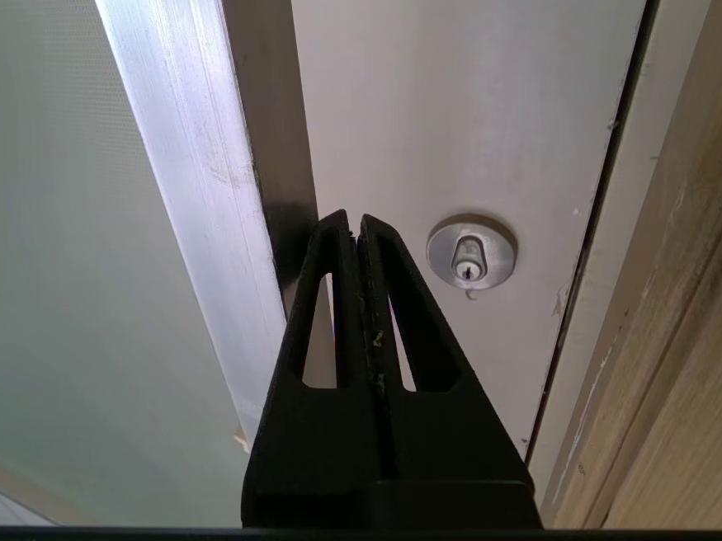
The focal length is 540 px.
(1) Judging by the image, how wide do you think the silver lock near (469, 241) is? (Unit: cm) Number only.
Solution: 4.7
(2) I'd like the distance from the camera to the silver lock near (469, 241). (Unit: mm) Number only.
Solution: 290
